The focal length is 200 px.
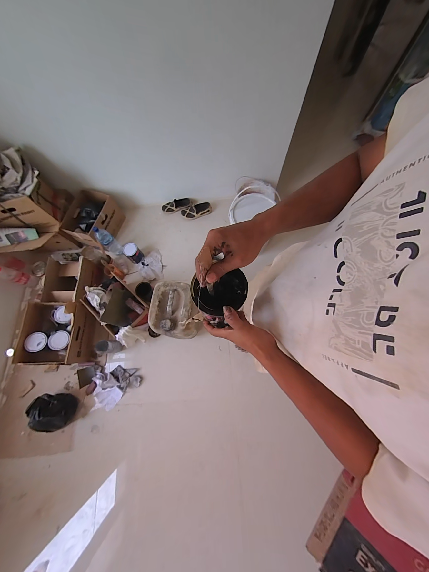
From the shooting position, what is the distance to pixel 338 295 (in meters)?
0.26

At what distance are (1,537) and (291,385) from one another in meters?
1.98

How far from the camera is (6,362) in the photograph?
1.29 metres

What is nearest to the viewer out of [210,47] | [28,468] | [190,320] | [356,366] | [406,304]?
[406,304]

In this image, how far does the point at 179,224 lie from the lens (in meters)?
1.55

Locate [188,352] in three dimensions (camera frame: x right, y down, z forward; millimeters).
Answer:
(-188, 479, 1422)

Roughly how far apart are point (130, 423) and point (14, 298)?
1.12m

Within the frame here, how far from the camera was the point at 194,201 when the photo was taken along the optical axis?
5.366ft

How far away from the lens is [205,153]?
1.24 metres

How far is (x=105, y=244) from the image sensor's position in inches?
54.68

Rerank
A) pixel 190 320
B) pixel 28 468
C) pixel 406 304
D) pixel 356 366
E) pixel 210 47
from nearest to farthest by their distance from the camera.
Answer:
pixel 406 304, pixel 356 366, pixel 190 320, pixel 210 47, pixel 28 468

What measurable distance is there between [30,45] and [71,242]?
3.715 ft

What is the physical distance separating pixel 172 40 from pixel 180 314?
0.94 m

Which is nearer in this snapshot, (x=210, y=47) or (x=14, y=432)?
(x=210, y=47)

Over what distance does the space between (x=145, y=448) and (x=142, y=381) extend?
0.40 meters

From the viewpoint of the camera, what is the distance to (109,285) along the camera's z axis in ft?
3.84

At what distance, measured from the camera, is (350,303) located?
9.08 inches

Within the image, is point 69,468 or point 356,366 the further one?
point 69,468

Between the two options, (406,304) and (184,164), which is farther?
(184,164)

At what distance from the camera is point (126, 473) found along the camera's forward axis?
45.89 inches

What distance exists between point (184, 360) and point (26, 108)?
5.127 ft

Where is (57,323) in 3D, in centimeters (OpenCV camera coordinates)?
(-92.9, 22.4, 117.2)

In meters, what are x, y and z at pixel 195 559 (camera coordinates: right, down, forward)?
(-0.097, 1.387, 1.005)
